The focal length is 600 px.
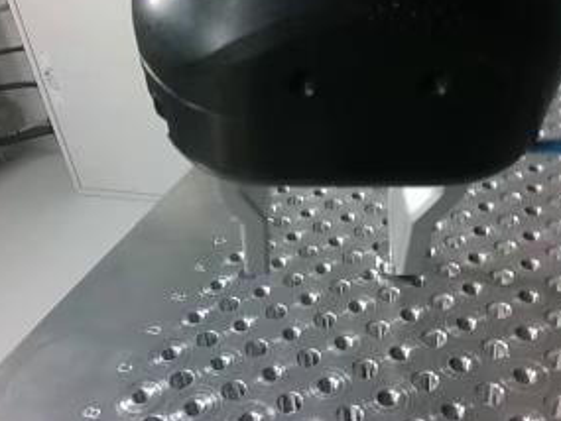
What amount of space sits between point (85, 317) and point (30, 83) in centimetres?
181.8

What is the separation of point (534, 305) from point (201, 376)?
0.123 meters

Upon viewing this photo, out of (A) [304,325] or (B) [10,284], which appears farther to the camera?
(B) [10,284]

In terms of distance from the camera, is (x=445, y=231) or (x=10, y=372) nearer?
(x=10, y=372)

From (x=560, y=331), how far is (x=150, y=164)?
1.512m

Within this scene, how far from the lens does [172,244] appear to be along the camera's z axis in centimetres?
28.0

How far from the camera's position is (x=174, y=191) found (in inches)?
12.77

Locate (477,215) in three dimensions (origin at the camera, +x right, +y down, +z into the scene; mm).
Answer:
(90, 2, 272)

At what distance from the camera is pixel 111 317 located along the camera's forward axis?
0.241 meters

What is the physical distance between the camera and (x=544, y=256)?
0.241 m

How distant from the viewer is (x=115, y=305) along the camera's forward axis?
0.811 feet

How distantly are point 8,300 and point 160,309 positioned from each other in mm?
1324

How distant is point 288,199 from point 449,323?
11.4 centimetres

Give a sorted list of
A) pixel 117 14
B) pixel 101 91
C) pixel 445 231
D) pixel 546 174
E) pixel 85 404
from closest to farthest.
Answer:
pixel 85 404 → pixel 445 231 → pixel 546 174 → pixel 117 14 → pixel 101 91

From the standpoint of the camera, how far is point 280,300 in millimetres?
237

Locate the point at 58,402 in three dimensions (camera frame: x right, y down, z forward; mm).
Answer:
(-76, 66, 206)

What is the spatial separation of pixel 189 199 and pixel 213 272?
0.067 meters

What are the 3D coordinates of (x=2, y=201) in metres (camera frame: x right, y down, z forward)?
(-0.833, -0.026, 1.814)

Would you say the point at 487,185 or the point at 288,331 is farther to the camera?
the point at 487,185

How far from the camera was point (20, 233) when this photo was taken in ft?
5.423

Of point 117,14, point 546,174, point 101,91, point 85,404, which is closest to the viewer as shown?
point 85,404

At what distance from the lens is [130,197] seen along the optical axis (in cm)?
173.2

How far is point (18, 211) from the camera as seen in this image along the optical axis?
68.90 inches
